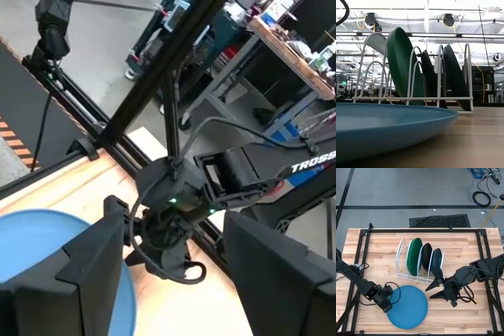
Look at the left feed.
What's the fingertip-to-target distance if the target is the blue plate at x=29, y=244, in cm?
39.9 centimeters.
